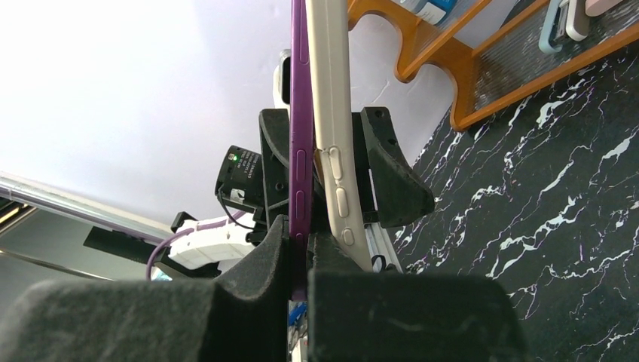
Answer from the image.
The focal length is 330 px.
The actual distance between the surface at 19,144 and the surface at 252,148 is close to 53.0 cm.
The vector from the surface at 108,212 to the surface at 488,219 has a length of 84.4 cm.
The surface at 27,133 is at a depth of 72.4 cm.
Judging by eye, the surface at 560,317 is 33.6 cm from the camera.
Between the surface at 27,133 and the surface at 560,317, the distance is 101.7 cm.
The z-distance from the camera to the surface at 490,153 is 52.9 cm.
From the viewpoint of this photo, the surface at 252,148 is 75.3 cm away.
The surface at 488,219 sits 48.1 cm from the camera.
